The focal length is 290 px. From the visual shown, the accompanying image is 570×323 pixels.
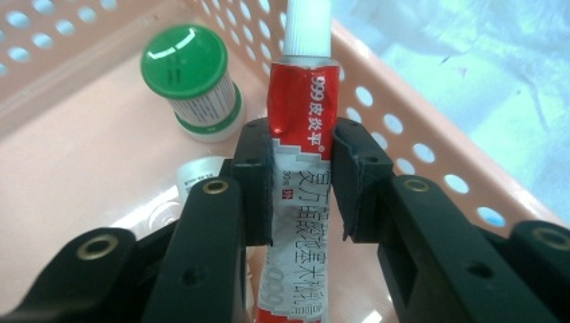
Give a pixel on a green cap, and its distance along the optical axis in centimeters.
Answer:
(191, 81), 12.9 centimeters

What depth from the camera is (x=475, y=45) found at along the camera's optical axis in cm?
19.6

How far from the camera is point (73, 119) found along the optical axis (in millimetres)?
183

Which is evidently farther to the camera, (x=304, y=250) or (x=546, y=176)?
(x=546, y=176)

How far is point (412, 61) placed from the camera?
0.635 ft

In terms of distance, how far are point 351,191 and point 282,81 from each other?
1.50 inches

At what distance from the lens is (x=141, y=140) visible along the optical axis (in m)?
0.179

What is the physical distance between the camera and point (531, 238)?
64mm

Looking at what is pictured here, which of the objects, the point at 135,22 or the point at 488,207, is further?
the point at 135,22

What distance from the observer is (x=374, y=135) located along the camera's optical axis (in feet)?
0.392

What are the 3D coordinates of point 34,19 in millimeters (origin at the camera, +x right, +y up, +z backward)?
(-142, 80, -164)

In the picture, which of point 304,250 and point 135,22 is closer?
point 304,250

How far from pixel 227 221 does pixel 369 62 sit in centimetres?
7.2

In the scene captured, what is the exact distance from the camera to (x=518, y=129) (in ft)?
0.590

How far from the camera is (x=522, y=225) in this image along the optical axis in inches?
2.65

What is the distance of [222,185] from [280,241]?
0.036 m

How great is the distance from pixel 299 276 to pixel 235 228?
2.06 inches

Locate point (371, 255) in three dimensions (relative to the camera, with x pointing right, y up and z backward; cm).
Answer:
(4.7, -5.1, -15.9)
